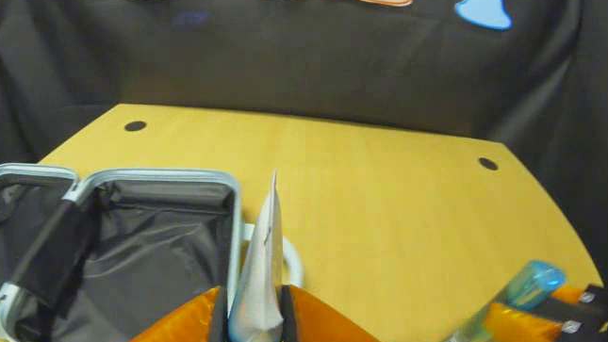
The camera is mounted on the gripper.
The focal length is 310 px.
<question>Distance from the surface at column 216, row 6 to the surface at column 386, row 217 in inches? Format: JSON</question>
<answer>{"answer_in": 22.6}</answer>
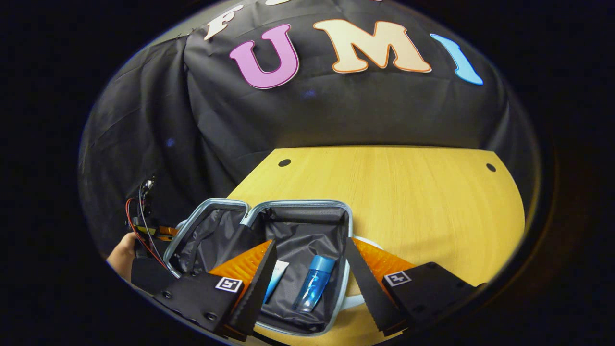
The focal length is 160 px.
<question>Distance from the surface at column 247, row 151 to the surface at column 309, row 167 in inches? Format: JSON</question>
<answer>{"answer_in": 17.1}</answer>
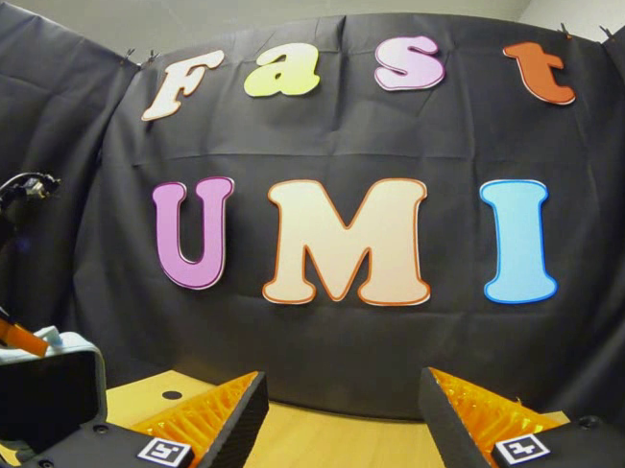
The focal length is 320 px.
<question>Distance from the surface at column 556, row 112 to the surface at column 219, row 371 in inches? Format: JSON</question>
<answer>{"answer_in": 48.0}</answer>
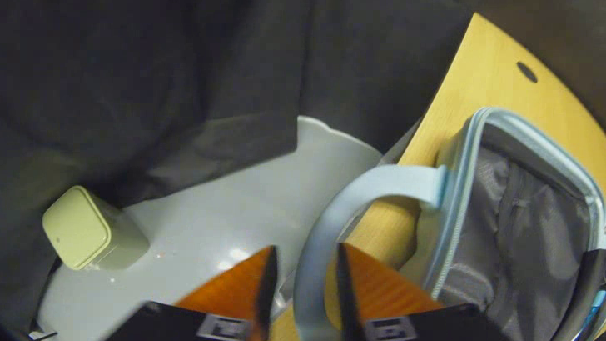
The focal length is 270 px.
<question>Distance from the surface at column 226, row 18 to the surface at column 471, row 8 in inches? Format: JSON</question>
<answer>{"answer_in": 21.0}</answer>
